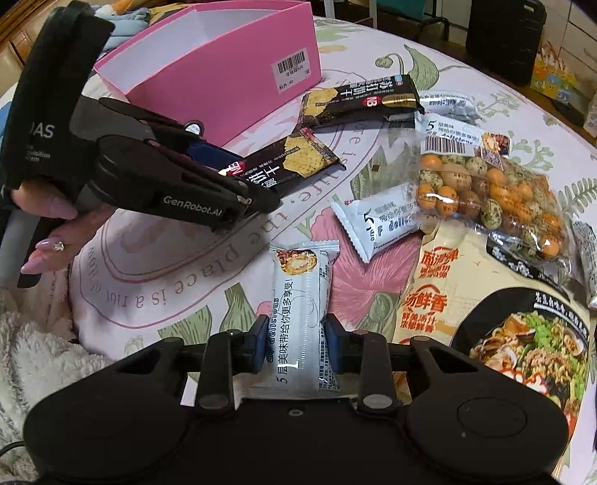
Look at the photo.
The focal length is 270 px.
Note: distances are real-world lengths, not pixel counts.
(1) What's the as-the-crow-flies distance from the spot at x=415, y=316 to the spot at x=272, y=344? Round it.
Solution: They're about 8 cm apart.
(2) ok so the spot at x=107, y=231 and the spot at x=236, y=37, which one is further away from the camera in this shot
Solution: The more distant is the spot at x=107, y=231.
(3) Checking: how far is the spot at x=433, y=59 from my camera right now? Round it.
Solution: I'd say 29 cm.
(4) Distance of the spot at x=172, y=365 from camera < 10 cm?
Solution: yes
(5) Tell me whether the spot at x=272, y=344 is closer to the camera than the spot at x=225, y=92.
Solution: yes
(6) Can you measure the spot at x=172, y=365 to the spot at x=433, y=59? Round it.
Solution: Around 45 cm.
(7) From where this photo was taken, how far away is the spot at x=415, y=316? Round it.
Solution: Depth: 14 cm.
